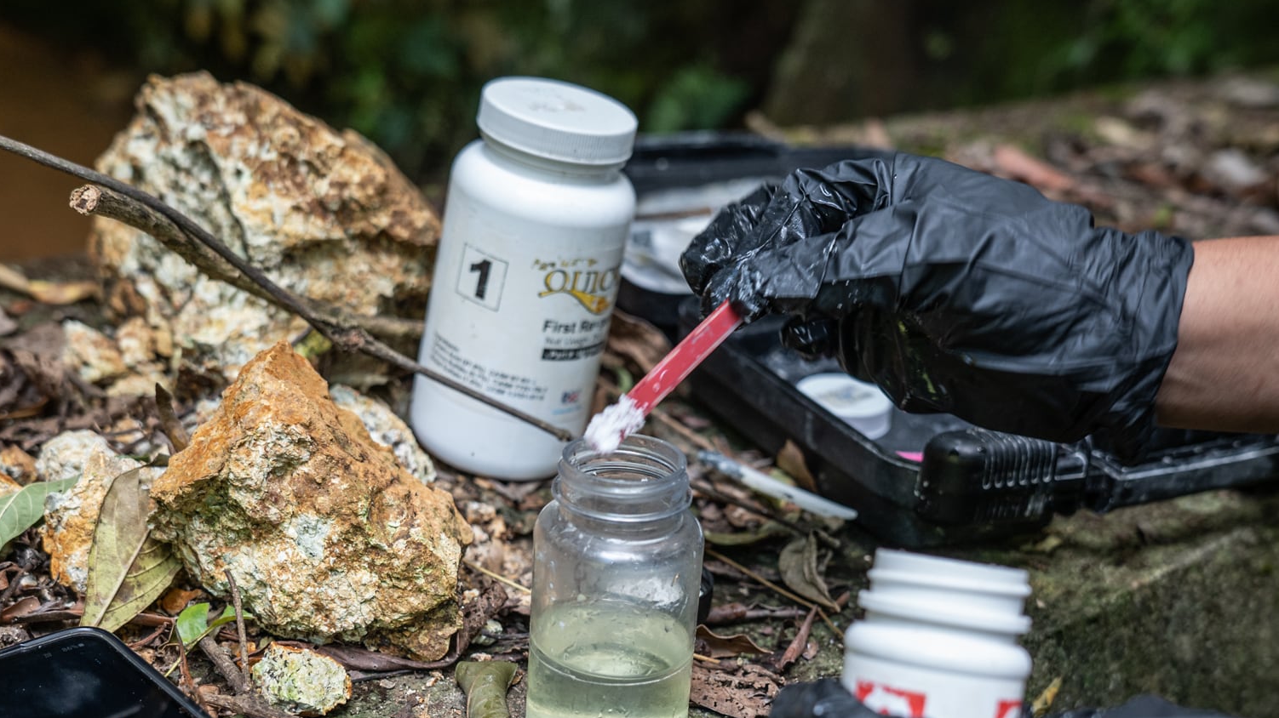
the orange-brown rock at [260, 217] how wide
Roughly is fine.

10 cm.

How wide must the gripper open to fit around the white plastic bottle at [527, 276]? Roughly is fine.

5 cm.

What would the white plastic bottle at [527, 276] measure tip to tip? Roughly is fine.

11 cm.

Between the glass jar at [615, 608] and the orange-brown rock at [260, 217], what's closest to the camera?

The glass jar.

